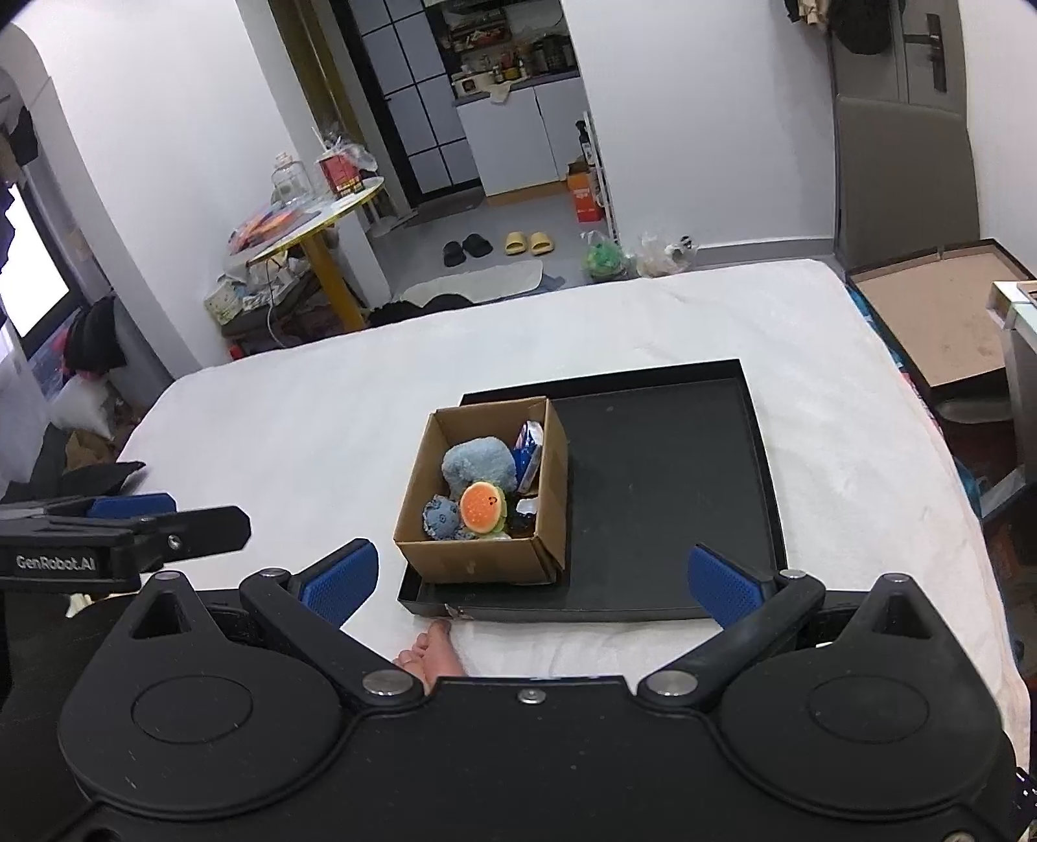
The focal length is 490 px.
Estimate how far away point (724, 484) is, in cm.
52.4
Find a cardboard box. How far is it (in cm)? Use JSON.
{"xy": [480, 557], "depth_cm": 46.0}
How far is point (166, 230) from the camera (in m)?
1.33
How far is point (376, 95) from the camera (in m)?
2.68
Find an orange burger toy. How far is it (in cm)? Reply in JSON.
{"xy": [483, 507], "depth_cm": 50.4}
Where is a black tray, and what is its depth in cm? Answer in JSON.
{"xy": [668, 480], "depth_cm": 55.1}
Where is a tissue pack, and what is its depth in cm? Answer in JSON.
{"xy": [529, 447], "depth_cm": 54.9}
